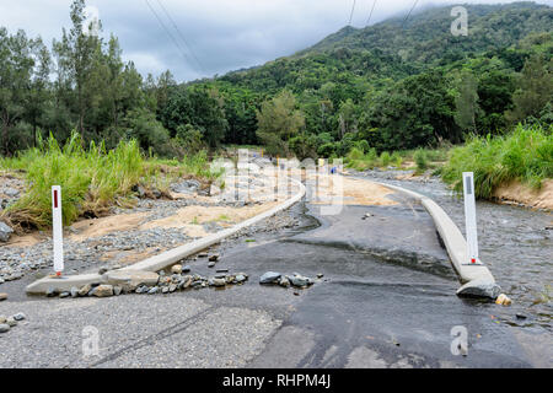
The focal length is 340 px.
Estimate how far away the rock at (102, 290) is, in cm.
335.9
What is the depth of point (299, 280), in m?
3.505
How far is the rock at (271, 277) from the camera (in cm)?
360.0
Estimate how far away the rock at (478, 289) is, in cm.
306.4
